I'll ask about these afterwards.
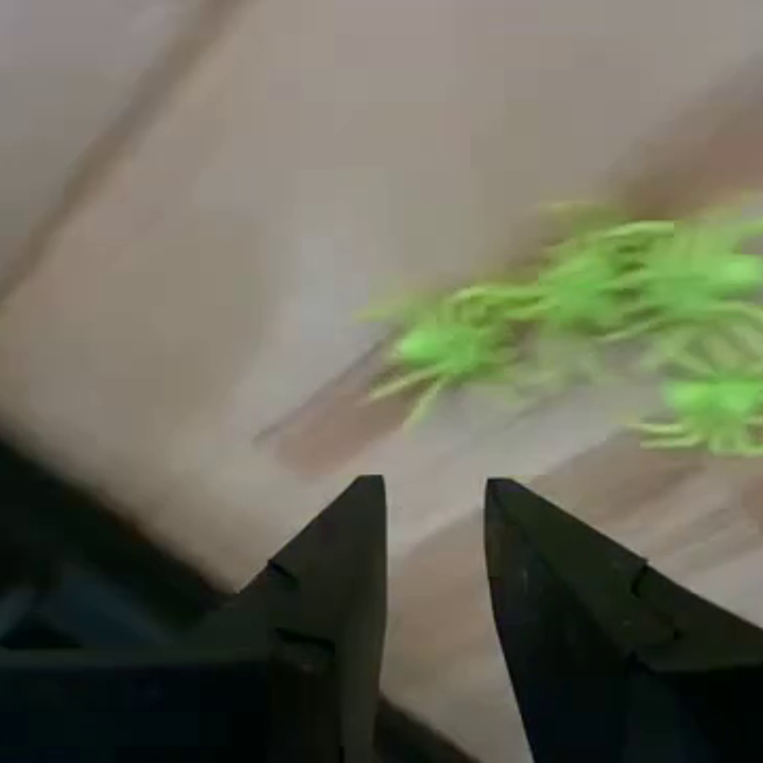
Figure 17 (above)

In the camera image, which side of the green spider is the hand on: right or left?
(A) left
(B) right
(A)
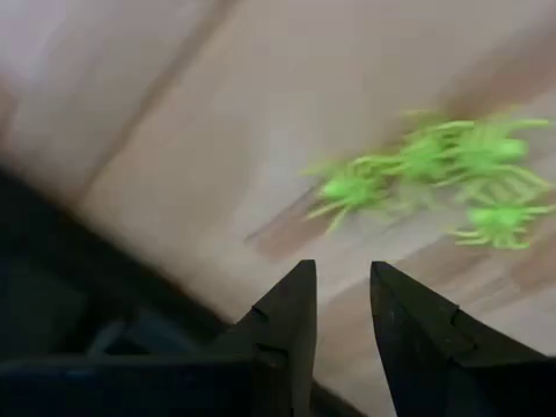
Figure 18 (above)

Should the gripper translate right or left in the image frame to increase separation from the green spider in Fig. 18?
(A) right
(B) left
(B)
